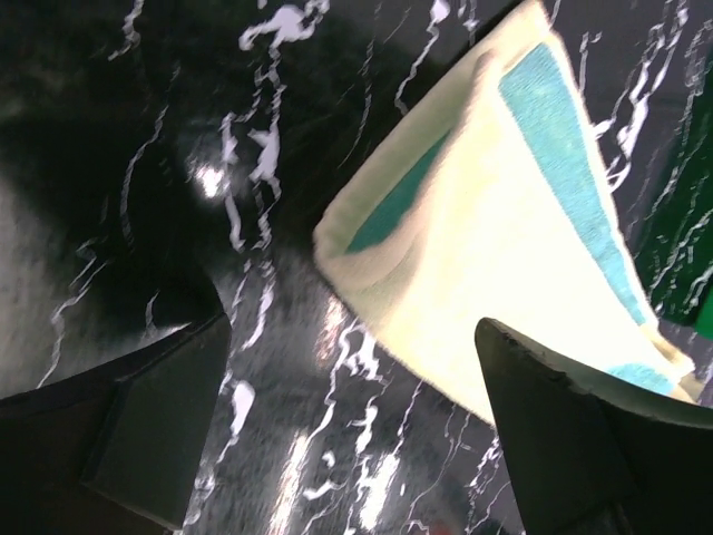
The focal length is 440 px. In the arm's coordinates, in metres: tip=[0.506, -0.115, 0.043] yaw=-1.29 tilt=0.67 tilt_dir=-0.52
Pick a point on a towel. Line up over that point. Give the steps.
Towel: pixel (479, 214)
Spot straight below the gripper: (316, 293)
Offset right in the picture ≈ 0.075 m
Offset up in the picture ≈ 0.025 m
Picture right, in the arm's axes = (cos(yaw), sin(yaw)) = (cos(-1.29), sin(-1.29)) = (0.277, -0.961)
Picture up, in the arm's axes = (-sin(yaw), cos(yaw)) = (0.961, 0.277)
Move = offset right · picture right + offset up · picture up = 0.075 · (0.277, -0.961) + 0.025 · (0.961, 0.277) = (0.045, -0.065) m
Target = tip + move = (0.506, -0.115) + (0.045, -0.065) = (0.551, -0.180) m
Distance to move = √(0.045² + (-0.065)²) = 0.079 m
Lined up to begin with (within 0.02 m)? 0.079 ≥ 0.02, so no
